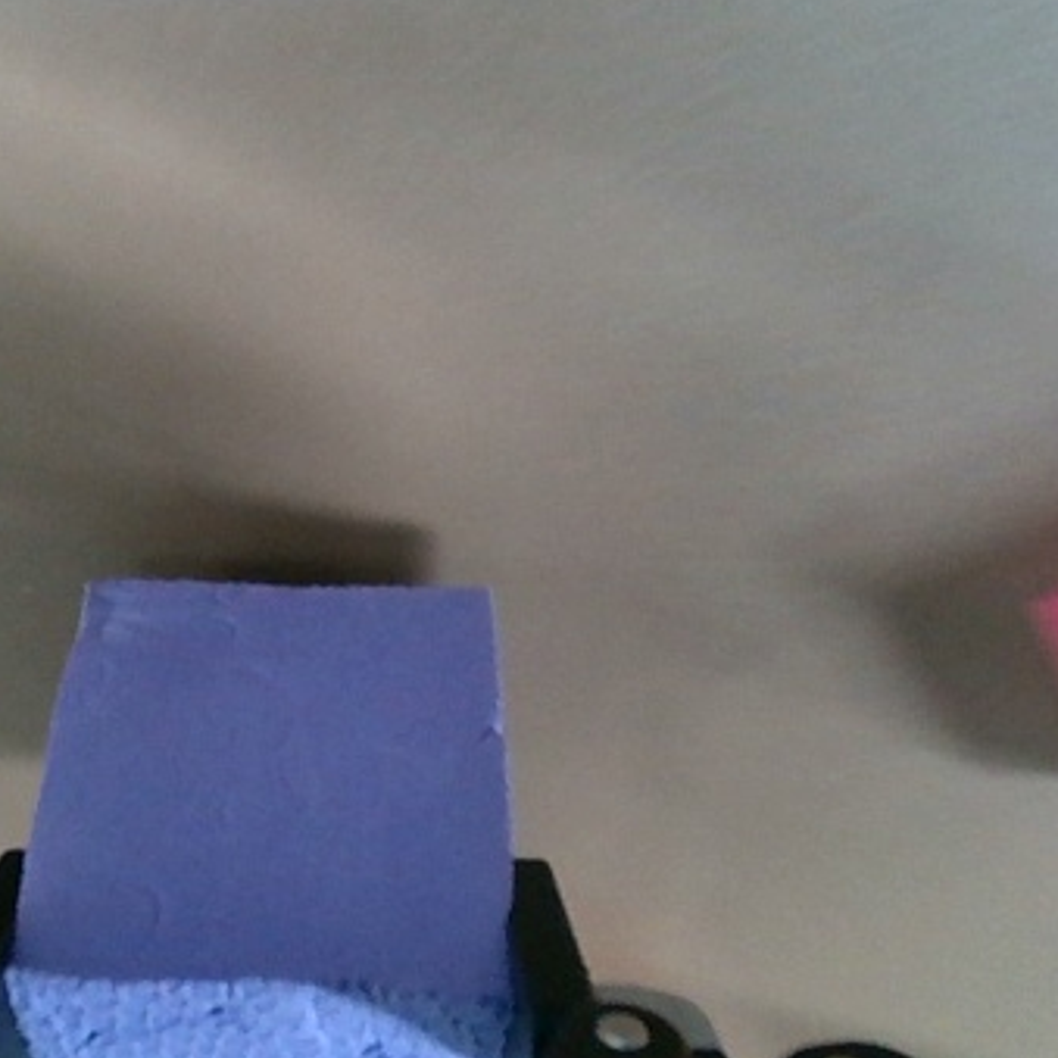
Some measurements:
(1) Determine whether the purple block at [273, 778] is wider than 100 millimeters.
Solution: nope
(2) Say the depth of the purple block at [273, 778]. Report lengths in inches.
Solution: 5.8
